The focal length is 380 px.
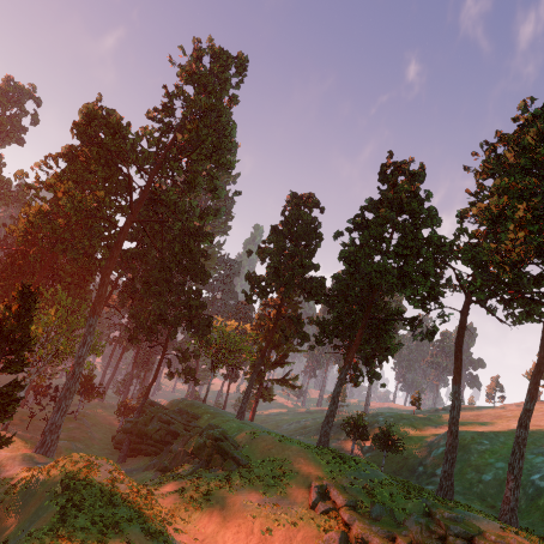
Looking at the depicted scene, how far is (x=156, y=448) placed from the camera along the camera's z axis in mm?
40696

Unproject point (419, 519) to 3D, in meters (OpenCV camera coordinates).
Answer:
(8.81, 14.93, 23.83)

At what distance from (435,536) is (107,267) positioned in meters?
36.0

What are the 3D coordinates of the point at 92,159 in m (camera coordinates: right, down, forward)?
(-20.84, -12.97, 42.90)

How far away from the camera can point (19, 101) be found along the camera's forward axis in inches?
2872

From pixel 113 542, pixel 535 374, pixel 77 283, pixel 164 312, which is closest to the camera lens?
pixel 113 542

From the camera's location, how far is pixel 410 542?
74.9 feet

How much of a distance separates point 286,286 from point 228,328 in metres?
13.9

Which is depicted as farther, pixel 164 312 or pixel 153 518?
pixel 164 312

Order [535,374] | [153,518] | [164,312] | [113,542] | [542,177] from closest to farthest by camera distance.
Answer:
[113,542], [153,518], [535,374], [542,177], [164,312]

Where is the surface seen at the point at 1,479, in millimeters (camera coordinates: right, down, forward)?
(-21486, 16447, 28840)

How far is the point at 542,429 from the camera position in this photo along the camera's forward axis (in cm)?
4567

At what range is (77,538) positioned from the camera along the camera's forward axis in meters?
18.9

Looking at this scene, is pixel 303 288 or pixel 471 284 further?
pixel 303 288

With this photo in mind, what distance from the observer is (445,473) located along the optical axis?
3196 cm

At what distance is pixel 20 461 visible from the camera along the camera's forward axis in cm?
3116

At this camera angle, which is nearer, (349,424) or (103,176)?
(349,424)

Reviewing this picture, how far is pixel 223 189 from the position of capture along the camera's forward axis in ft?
173

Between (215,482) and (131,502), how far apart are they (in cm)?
770

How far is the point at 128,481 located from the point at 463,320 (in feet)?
102

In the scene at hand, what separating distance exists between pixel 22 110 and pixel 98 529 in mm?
80145

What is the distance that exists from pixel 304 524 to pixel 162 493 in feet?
35.0

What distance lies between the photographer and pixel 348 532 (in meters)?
24.3
